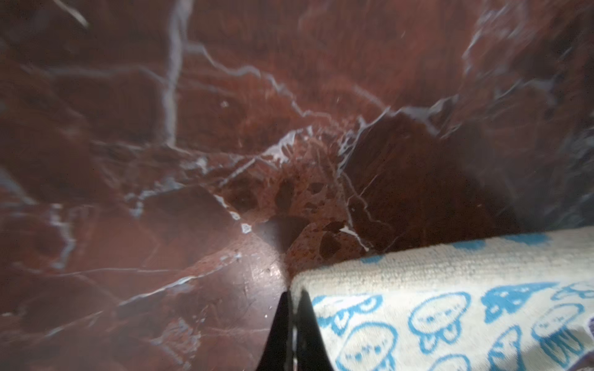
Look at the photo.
Now find how far the tabletop located at 289,80 is from point 112,313. I need it in m. 0.155m.
Now find how far point 240,135 is from point 217,236. I need it in m. 0.054m.
Now find how far point 314,68 is from point 493,205. I need it in m. 0.159m.
Now find how far point 449,58 is from point 175,59. I need it in m. 0.142m.
Let me know the depth of point 217,236. I need it in m. 0.118m.
The tabletop located at 289,80 or point 493,205: which one is nearer the camera? The tabletop located at 289,80.
